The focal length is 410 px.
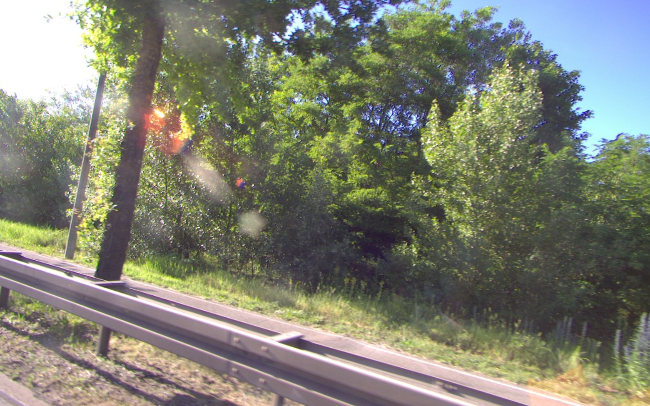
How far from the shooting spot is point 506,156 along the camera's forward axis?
31.0 ft

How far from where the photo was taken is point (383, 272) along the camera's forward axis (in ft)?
40.1

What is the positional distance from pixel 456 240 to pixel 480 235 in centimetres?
61

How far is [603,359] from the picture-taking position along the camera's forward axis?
8.84 meters

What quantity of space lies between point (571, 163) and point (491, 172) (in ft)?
6.71

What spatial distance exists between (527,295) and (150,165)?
10720 millimetres

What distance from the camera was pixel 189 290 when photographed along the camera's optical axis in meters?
8.50

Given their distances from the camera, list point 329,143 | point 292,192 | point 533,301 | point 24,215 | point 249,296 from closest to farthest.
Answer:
point 249,296, point 533,301, point 292,192, point 329,143, point 24,215

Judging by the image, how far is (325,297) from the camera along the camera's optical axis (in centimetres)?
990

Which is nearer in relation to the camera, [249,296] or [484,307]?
[249,296]

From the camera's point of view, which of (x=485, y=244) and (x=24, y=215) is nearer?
(x=485, y=244)

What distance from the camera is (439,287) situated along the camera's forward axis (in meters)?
11.2

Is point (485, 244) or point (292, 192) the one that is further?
point (292, 192)

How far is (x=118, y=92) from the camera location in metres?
4.94

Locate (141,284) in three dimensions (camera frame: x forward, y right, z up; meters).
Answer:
(8.34, -3.86, -1.64)

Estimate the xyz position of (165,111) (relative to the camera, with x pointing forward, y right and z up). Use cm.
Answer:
(1056, -413, 228)

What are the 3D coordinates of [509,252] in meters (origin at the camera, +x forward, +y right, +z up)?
(9.99, 4.36, -1.14)

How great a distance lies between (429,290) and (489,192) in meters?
2.65

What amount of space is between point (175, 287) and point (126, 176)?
420 cm

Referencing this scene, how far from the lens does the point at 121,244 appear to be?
487 centimetres

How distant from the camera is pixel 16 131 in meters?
20.2

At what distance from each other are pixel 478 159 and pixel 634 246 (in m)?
3.61

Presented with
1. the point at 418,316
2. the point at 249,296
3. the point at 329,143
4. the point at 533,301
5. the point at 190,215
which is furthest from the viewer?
the point at 329,143
